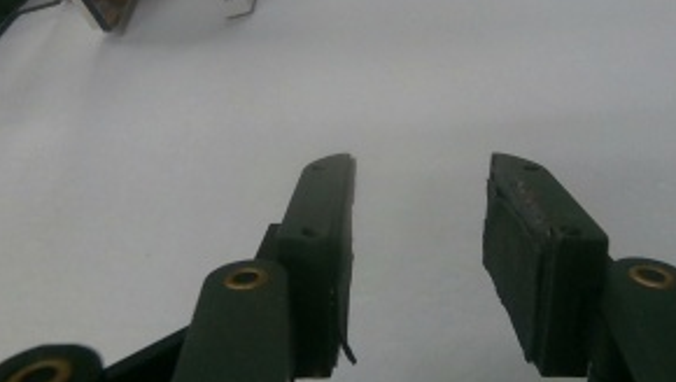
The distance between the lens and the spot at (124, 245) is two hundred twelve millimetres.
Of the pair the spot at (583, 266) and the spot at (651, 208), the one farther out is the spot at (651, 208).
Relative to the camera, the spot at (208, 124) sits at a depth of two hundred thirty-four millimetres.
The camera is separated from the spot at (120, 236) by two hundred fifteen millimetres.
Relative to the camera, the spot at (516, 287) sits at a depth of eighty-two millimetres.
